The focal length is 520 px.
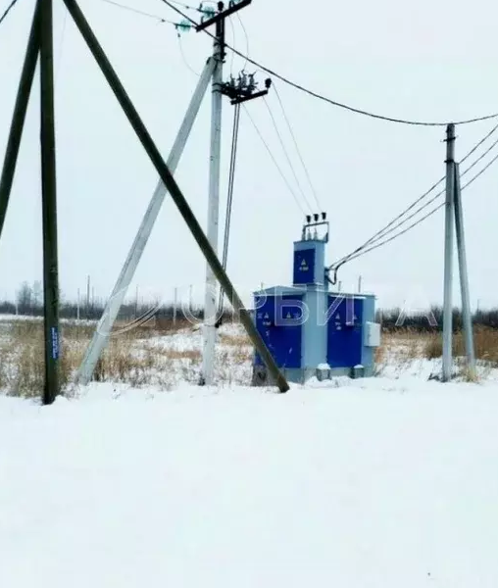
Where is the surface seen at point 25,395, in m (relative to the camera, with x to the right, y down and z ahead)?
(-2.65, 1.21, 6.28)

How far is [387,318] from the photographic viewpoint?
3615cm

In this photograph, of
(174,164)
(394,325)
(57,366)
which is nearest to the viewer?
(57,366)

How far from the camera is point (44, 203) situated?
598 cm

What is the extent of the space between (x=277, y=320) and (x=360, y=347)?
2178mm

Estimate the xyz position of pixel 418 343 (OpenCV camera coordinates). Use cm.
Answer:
(647, 190, 1968)

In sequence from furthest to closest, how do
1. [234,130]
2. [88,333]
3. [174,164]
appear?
[88,333] > [234,130] > [174,164]

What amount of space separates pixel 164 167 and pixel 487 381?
7.96 metres

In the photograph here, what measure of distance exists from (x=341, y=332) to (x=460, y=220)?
11.7ft

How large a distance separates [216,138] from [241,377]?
4433 millimetres

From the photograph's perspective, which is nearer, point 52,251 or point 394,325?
point 52,251

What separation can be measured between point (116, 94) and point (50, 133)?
110 centimetres

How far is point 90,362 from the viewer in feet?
23.6

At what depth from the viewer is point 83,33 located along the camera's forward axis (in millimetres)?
6372

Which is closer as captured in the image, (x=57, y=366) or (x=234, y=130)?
(x=57, y=366)

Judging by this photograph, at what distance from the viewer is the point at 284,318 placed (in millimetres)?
9973

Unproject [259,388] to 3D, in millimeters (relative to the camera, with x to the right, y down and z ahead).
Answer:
(160, 1464, 8018)

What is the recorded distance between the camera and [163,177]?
699 centimetres

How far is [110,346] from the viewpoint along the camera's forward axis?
10.1 m

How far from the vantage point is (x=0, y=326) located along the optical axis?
12263 millimetres

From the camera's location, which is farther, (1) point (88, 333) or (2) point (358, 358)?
(1) point (88, 333)

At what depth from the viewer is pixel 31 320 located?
13.0 m

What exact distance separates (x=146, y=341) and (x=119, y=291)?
12.3m
